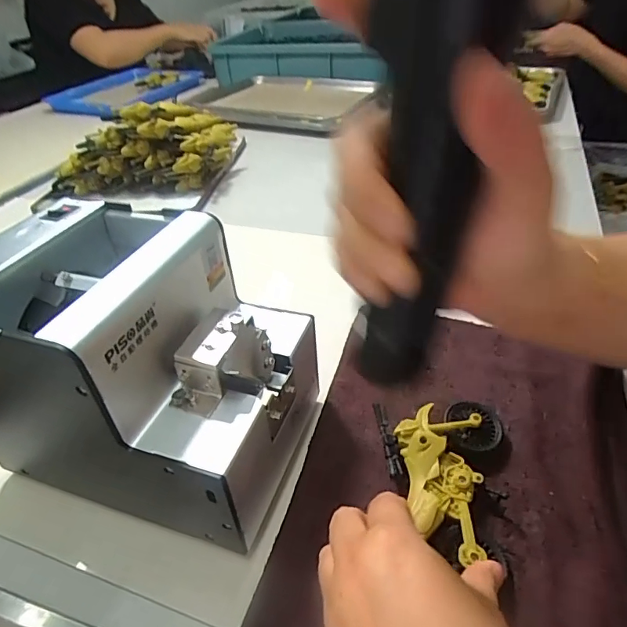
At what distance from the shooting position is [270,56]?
3.557 feet

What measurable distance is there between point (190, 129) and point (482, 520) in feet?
2.052

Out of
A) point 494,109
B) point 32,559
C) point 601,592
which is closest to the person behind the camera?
point 494,109

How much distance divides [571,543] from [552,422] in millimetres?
87

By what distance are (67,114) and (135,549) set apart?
3.734ft

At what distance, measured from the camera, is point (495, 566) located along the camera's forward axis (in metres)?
0.232

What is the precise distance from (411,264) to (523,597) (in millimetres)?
193

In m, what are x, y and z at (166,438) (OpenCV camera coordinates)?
(-0.073, 0.062, 0.230)

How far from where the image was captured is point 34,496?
0.296m

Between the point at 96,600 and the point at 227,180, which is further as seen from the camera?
the point at 227,180

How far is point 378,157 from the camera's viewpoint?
146 millimetres

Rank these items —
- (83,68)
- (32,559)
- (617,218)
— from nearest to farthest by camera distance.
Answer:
(32,559)
(617,218)
(83,68)

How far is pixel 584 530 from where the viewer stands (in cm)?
25.0

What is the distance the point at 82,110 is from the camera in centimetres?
108.0

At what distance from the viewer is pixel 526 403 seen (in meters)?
0.326

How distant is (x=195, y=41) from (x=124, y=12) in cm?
24.8

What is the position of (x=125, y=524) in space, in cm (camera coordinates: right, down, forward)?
(-11.2, 12.6, 27.6)

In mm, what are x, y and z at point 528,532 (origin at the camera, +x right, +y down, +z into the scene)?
(119, 121, 255)

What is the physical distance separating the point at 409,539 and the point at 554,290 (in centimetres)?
12.7

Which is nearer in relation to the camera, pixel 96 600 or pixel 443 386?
pixel 96 600

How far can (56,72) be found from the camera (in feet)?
5.227

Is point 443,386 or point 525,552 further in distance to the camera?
point 443,386

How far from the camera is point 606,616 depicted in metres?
0.219
